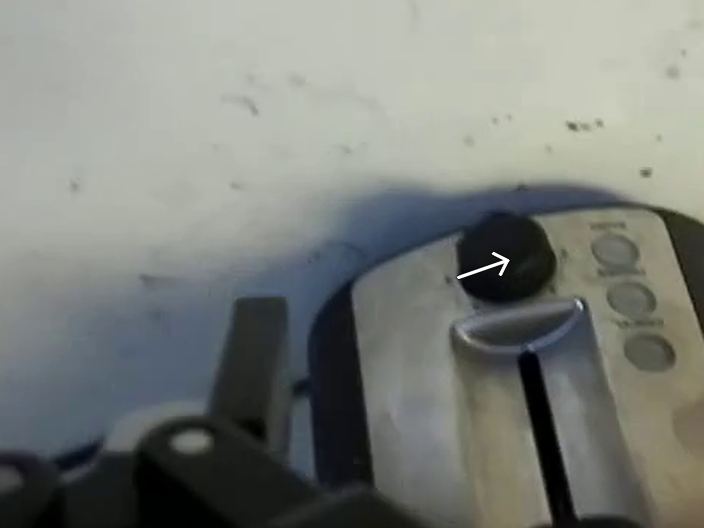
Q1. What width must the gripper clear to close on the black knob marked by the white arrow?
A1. approximately 2.8 centimetres

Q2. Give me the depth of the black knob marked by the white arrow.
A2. approximately 32.9 centimetres

